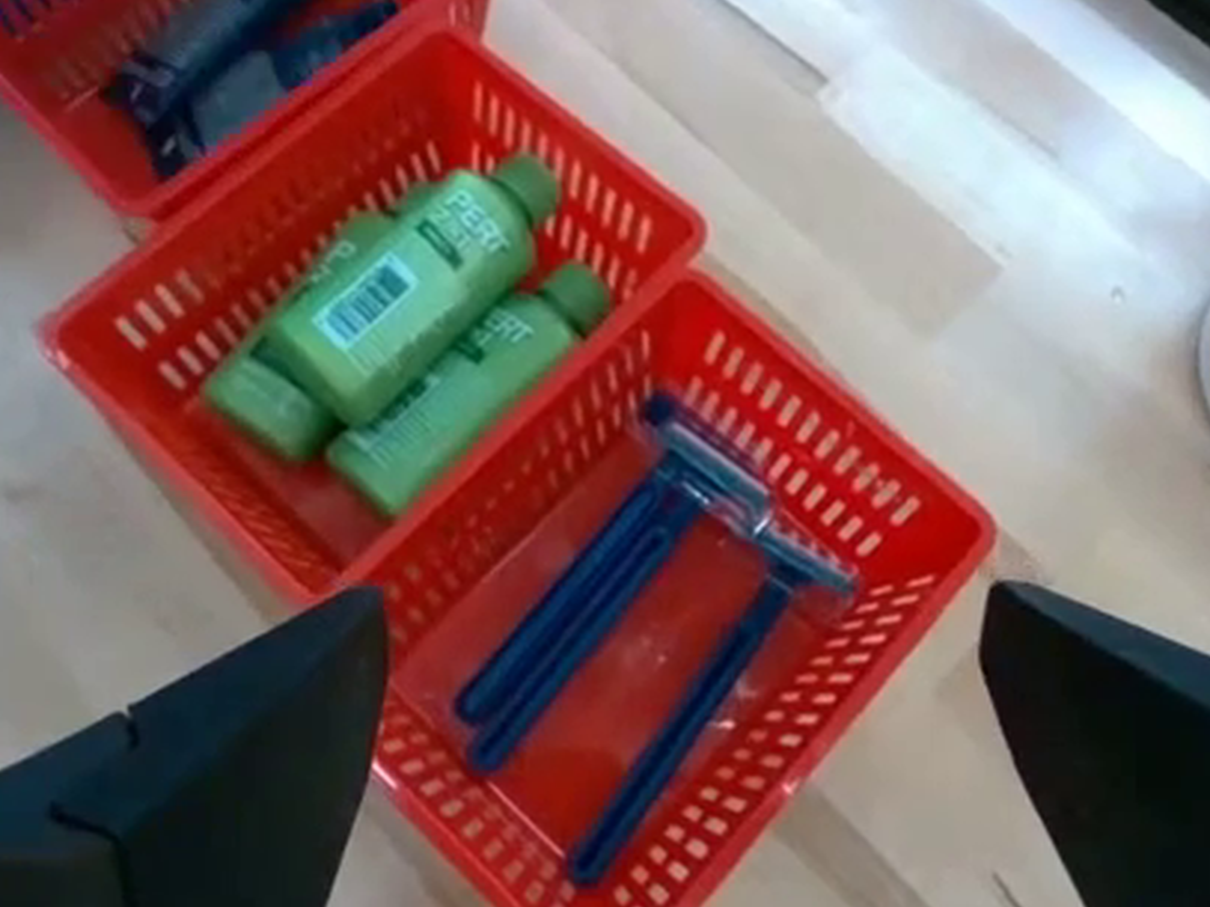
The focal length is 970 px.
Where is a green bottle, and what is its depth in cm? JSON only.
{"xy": [393, 453], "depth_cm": 27.7}
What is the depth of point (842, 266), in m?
0.341
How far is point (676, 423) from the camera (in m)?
0.291
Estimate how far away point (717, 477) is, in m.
0.284
